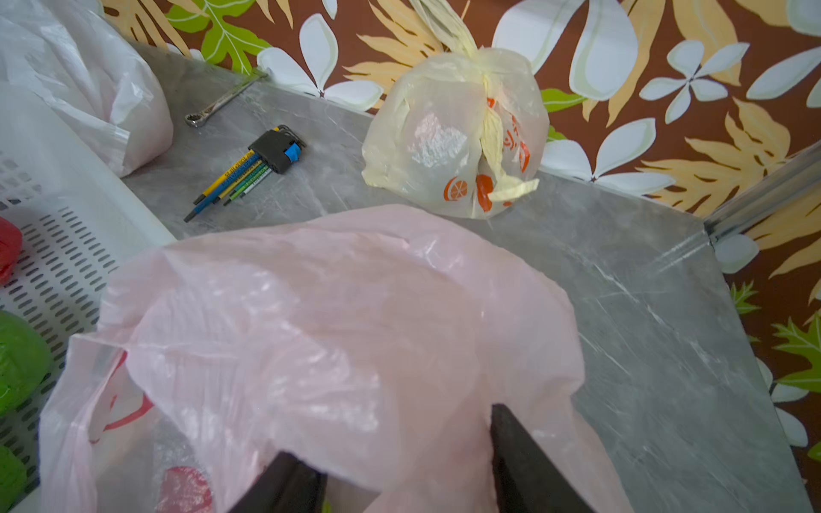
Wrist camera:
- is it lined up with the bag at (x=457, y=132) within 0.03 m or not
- No.
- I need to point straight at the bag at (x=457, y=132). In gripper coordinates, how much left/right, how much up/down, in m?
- 0.050 m right, 0.061 m up.
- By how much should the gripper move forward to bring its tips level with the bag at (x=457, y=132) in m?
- 0.265 m.
